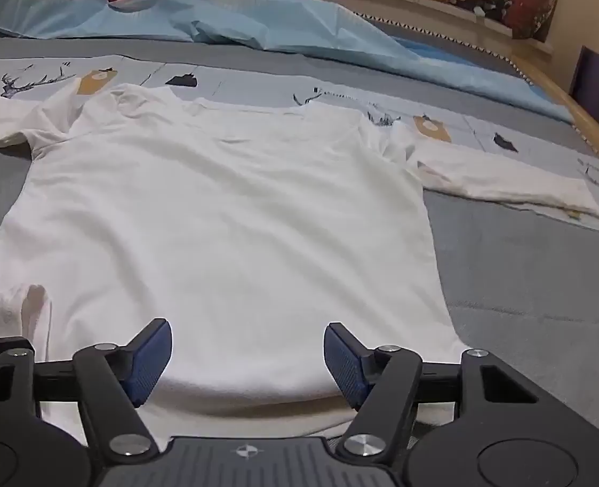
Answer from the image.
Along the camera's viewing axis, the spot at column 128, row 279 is 13.0 inches out.
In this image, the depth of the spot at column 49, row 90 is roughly 23.5 inches.
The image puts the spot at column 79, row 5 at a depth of 33.5 inches.
